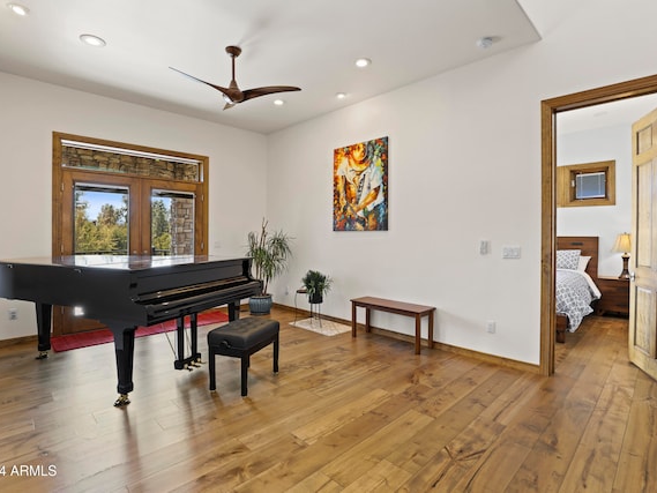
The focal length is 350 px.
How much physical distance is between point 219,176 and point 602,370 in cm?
564

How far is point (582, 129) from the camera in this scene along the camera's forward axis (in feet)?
19.5

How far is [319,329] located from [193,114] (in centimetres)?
372

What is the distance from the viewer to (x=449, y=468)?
1.89 metres

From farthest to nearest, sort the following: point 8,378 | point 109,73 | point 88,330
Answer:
1. point 88,330
2. point 109,73
3. point 8,378

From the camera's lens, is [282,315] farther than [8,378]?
Yes

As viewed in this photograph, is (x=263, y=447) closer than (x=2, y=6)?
Yes

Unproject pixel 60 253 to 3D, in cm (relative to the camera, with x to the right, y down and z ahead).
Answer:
(-331, 9, 455)

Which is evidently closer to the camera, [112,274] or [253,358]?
[112,274]

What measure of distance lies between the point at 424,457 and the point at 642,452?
4.21 feet

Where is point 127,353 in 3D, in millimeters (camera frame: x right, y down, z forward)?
(-1418, 761, 2581)

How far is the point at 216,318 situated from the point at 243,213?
6.05ft

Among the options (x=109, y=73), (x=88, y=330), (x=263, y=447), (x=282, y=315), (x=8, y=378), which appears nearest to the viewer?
(x=263, y=447)

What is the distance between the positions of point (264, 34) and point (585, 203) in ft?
19.4

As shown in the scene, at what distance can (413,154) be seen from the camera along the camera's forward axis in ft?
13.7

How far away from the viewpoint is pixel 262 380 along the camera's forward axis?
309cm

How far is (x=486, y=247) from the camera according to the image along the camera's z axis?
355cm

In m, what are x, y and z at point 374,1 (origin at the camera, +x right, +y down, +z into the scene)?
(0.36, -1.88, 2.71)

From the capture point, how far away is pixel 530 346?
10.6ft

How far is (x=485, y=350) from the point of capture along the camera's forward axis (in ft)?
11.6

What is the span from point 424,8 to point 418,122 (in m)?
1.46

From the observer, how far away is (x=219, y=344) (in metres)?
2.85

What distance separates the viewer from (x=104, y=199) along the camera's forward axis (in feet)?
16.2
